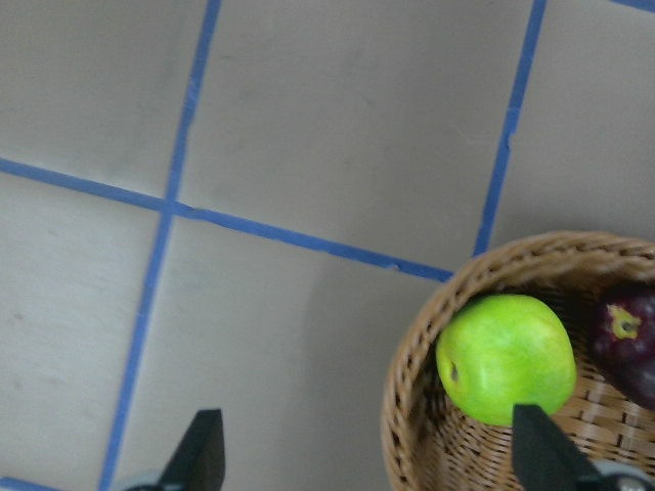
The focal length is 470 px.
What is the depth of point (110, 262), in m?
0.361
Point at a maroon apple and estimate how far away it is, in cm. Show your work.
Pixel: (621, 327)
Endpoints: (621, 285), (621, 391)
Size in the image = 391 − 285 = 106 px
True size ≈ 6.7 cm
Distance = focal length × true size / size in the image = 470 × 6.7 / 106 = 29.7 cm
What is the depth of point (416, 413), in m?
0.333
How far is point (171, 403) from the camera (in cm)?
36.6
